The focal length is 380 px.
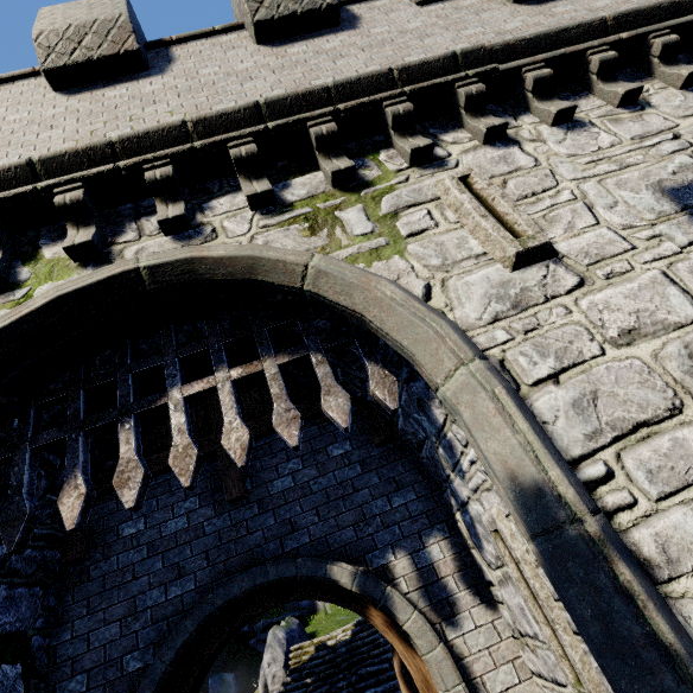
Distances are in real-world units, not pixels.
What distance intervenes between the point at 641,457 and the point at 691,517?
0.41 meters

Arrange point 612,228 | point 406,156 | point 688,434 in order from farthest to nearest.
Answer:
point 406,156, point 612,228, point 688,434

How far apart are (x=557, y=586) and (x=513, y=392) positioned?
48.4 inches

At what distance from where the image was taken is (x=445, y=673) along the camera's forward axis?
372cm

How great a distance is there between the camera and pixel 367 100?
15.9ft

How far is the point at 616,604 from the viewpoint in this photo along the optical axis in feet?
6.49

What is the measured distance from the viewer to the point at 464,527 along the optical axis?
445 centimetres

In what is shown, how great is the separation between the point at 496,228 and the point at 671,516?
2698 millimetres

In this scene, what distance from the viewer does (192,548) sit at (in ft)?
15.6

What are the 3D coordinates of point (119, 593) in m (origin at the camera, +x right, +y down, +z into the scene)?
(-2.78, 3.03, 4.50)

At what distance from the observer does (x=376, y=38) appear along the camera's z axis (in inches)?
225

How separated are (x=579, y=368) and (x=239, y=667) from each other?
2511 centimetres

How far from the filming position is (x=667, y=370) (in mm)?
2961

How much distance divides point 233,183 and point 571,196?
12.8 feet

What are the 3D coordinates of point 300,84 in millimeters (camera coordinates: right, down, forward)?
(-597, -3395, 5047)

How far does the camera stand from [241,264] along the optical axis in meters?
3.69

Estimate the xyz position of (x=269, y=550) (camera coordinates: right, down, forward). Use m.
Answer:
(-0.96, 2.57, 4.68)

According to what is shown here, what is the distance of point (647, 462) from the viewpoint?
2586 mm

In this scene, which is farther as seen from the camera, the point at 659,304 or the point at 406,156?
the point at 406,156

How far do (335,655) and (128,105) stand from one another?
1545 centimetres

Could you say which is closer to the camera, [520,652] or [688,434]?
[688,434]

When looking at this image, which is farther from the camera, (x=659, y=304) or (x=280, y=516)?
(x=280, y=516)

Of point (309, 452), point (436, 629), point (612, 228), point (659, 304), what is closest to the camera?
point (659, 304)
